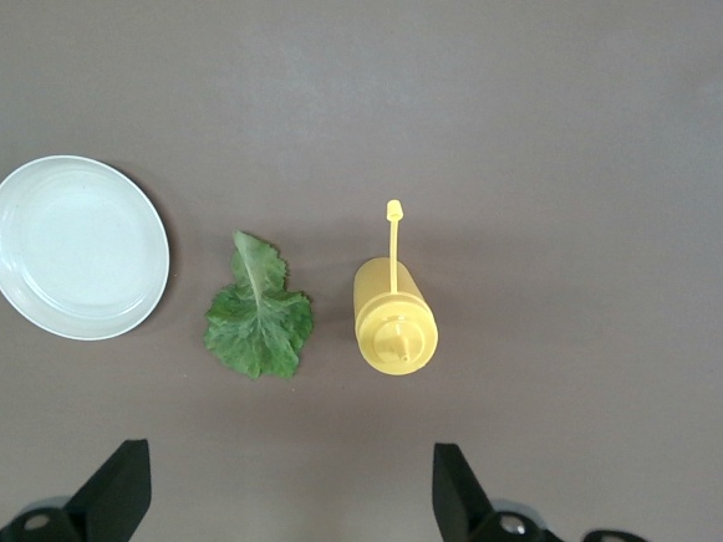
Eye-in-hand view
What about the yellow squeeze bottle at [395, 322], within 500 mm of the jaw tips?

Yep.

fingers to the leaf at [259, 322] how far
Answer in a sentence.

Measured at the fingertips, my distance to the leaf at [259, 322] is 36.7 cm.

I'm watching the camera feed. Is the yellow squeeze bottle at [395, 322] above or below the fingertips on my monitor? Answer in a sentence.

The yellow squeeze bottle at [395, 322] appears above the fingertips in the picture.

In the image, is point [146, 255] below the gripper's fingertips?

Nope.

